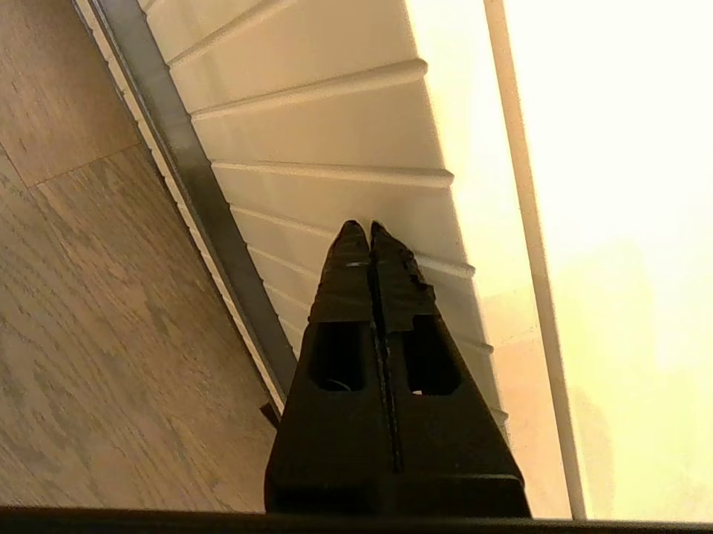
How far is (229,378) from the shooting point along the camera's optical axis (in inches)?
21.28

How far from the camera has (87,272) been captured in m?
0.432

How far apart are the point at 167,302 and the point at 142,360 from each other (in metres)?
0.065

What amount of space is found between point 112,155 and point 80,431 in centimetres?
27.4

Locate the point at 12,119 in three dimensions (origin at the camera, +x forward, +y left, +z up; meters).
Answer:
(0.379, 0.289, 0.124)

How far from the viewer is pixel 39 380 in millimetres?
426

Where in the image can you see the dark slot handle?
(186, 170)

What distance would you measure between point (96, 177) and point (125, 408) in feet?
0.773

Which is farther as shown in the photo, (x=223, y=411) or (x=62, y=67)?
(x=223, y=411)

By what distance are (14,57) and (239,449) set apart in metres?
0.460

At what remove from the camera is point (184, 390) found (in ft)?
1.676

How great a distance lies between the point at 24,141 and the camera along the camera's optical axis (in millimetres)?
386

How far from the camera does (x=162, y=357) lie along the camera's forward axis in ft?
1.607

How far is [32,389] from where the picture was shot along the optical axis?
1.387 ft

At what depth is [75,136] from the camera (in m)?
0.407

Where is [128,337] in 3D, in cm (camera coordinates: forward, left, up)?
(46.6, 23.1, -7.2)
